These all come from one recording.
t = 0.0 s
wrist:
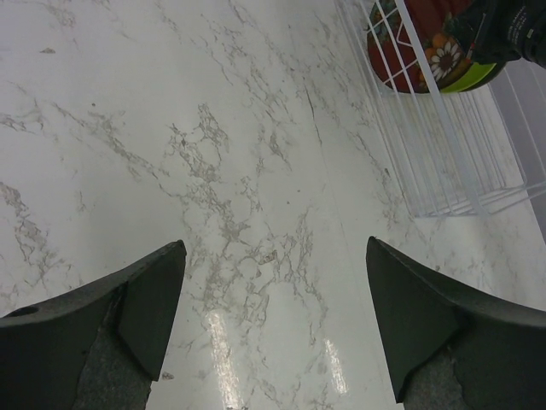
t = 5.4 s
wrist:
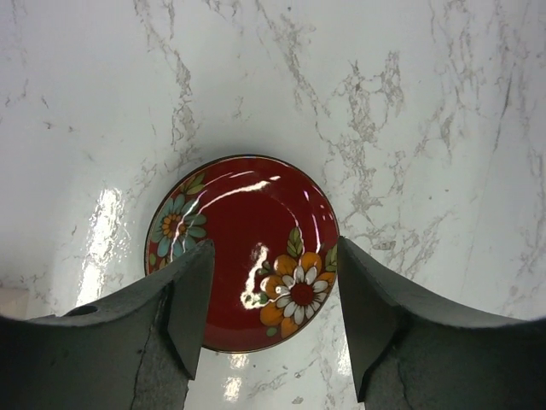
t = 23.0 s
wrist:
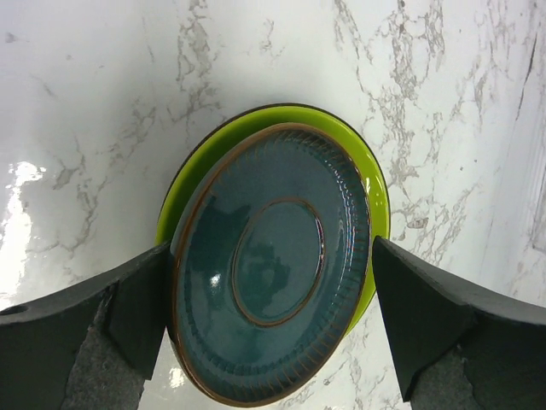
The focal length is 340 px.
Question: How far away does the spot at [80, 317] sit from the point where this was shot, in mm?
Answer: 76 millimetres.

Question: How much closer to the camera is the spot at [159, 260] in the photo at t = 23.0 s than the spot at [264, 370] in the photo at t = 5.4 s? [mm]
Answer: 171 millimetres.

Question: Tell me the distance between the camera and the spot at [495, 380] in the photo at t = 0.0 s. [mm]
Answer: 63 millimetres.

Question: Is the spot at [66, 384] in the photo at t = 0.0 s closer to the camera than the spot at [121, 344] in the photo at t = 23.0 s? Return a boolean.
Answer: True

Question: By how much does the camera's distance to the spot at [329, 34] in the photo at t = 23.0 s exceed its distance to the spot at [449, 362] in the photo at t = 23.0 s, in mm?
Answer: 134 millimetres.

